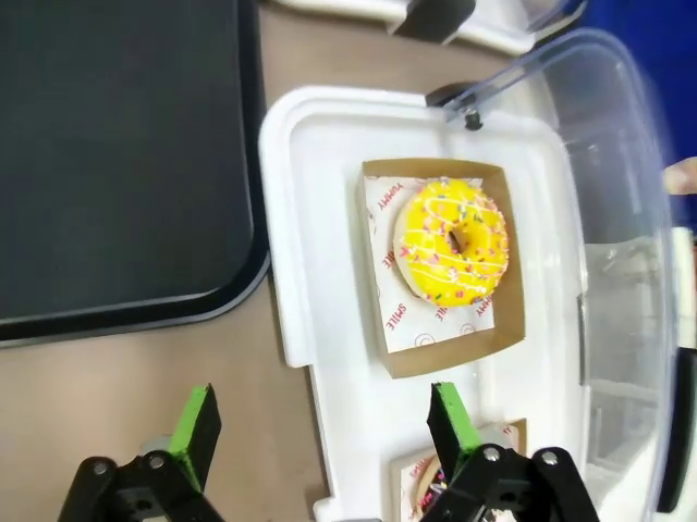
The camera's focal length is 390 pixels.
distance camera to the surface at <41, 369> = 191 mm
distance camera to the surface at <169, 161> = 232 mm
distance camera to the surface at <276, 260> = 232 mm
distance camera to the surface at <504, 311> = 308 mm
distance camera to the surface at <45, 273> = 196 mm
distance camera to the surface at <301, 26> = 273 mm
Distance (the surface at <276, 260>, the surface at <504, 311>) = 193 mm
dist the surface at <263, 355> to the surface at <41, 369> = 152 mm
